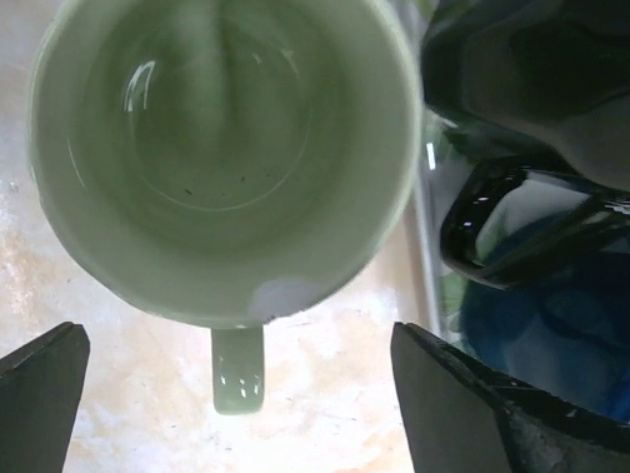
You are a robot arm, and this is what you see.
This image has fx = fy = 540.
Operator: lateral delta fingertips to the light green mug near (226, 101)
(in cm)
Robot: left 0.4 centimeters
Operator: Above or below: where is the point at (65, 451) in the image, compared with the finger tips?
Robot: below
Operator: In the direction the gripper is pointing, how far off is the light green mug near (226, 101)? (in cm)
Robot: roughly 8.8 centimeters
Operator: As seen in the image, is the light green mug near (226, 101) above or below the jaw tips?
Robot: above
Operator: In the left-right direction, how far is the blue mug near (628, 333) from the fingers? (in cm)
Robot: right 11.1 centimeters
